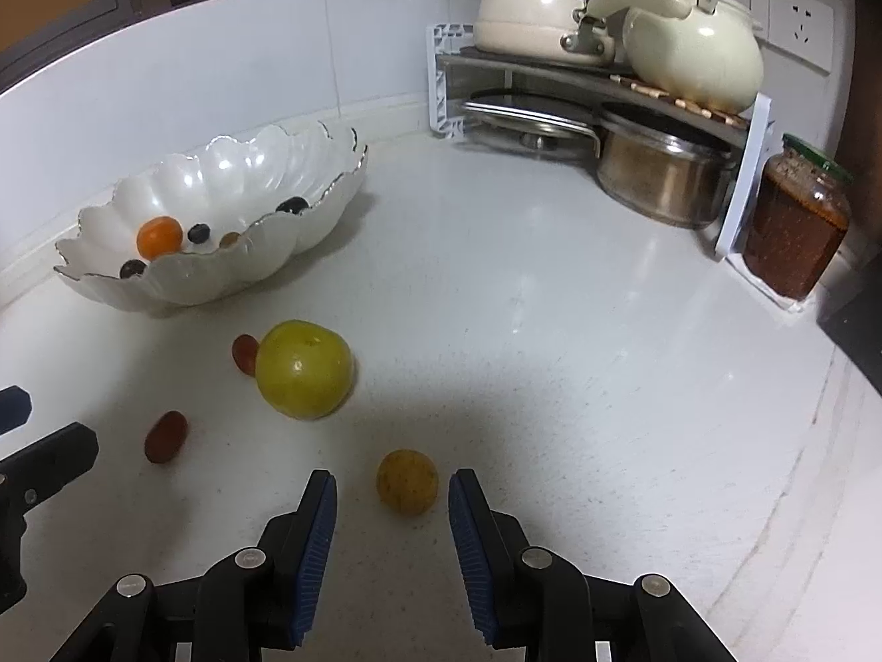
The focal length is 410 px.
Operator: Distance from the dark red grape seen at x=165, y=436 to the white scalloped bowl seen at x=200, y=279? Report lengths in centimetres.
Robot: They're about 9.9 cm apart.
Operator: Is it the white scalloped bowl seen at x=200, y=279 or the dark red grape seen at x=165, y=436 that's closer to the camera?
Robot: The dark red grape is closer to the camera.
Operator: Give me the width of the large yellow-green fruit seen at x=305, y=370, please. Report lengths in centimetres.
Robot: About 5.0 cm, judging by the image.
Operator: Can you see whether the small yellow fruit seen at x=407, y=472 or the metal rack seen at x=598, y=78 is farther from the camera?
Robot: The metal rack is the more distant one.
Operator: Estimate the distance between the camera and the large yellow-green fruit seen at x=305, y=370. Report lengths in centimetres.
Robot: Somewhere near 18.0 cm.
